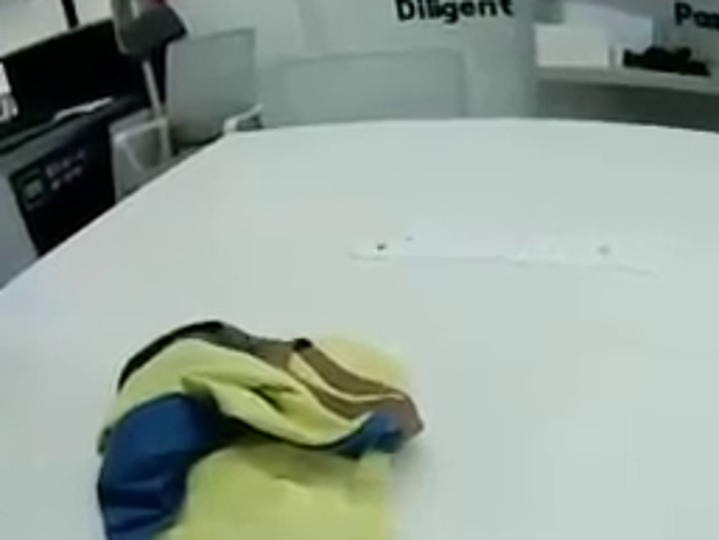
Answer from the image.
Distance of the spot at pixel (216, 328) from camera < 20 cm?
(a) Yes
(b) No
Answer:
(b)
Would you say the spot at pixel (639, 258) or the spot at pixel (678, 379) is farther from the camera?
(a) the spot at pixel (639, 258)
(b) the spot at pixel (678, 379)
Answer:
(a)
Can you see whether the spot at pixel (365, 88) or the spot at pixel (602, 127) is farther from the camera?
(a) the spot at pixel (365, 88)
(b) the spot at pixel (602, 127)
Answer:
(a)
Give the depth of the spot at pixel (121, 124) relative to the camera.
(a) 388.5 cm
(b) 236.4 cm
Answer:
(b)
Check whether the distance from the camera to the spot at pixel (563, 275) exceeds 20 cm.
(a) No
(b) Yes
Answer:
(b)
